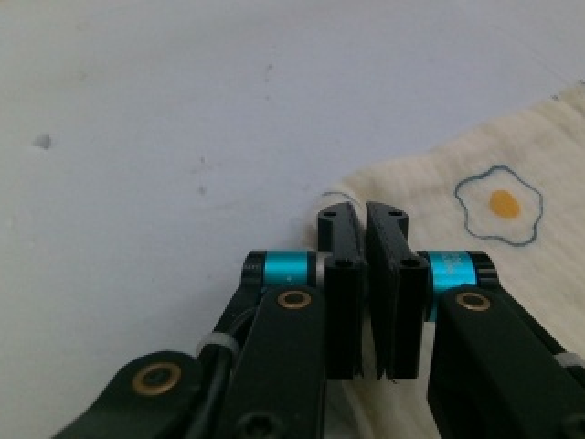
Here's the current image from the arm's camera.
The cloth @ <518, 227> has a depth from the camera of 0.119 metres.
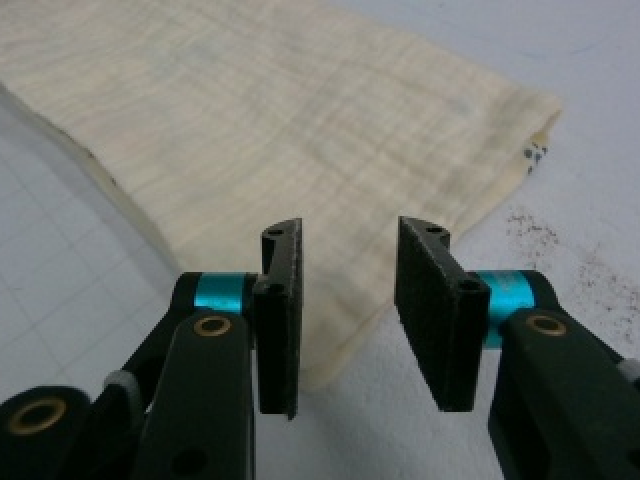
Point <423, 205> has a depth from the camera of 0.153 metres.
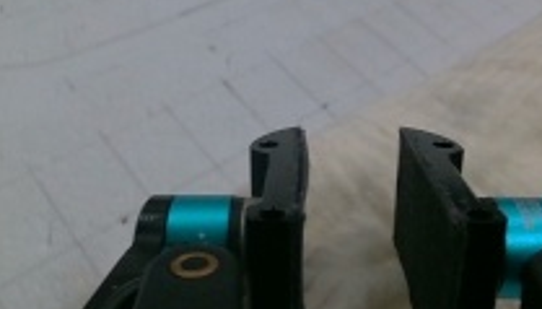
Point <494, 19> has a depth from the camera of 0.210 metres.
